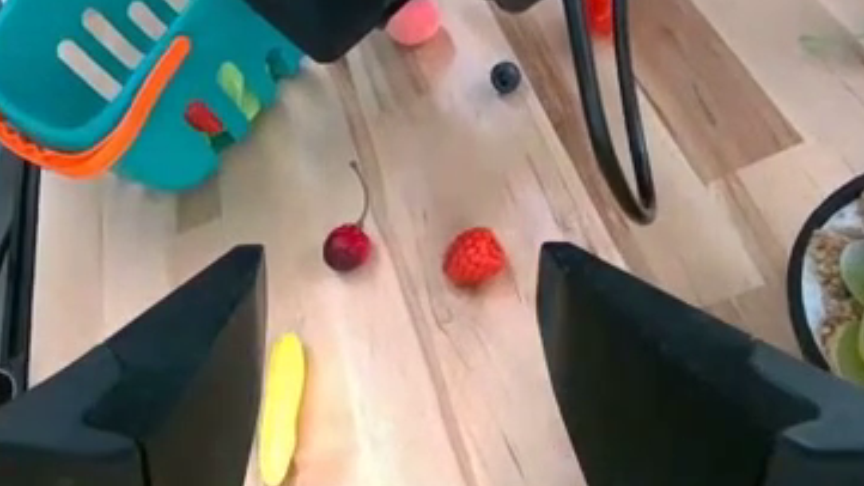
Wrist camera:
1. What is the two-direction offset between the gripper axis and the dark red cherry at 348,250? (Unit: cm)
Left by 0.6 cm; down by 12.4 cm.
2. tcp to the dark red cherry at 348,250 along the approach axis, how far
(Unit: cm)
23.6 cm.
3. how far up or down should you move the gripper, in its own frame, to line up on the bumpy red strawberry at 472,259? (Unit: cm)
Down by 11.1 cm.
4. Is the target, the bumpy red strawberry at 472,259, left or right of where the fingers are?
Right.
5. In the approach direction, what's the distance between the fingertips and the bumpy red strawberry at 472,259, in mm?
204 mm.
